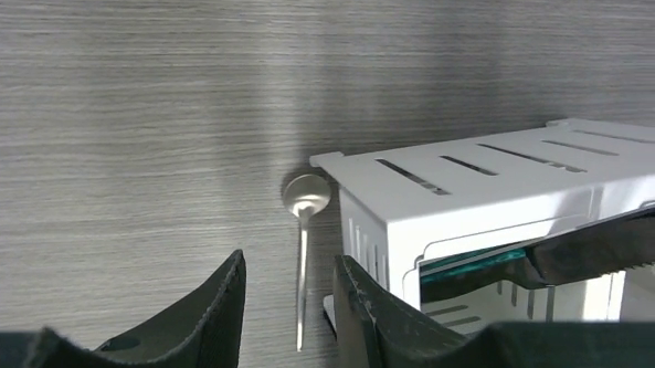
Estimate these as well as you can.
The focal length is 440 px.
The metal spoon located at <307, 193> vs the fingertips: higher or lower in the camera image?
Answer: Higher
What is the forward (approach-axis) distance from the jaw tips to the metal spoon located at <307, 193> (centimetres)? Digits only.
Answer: 9.5
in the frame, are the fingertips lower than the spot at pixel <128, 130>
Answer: Yep
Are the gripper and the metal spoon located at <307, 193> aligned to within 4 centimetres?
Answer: Nope
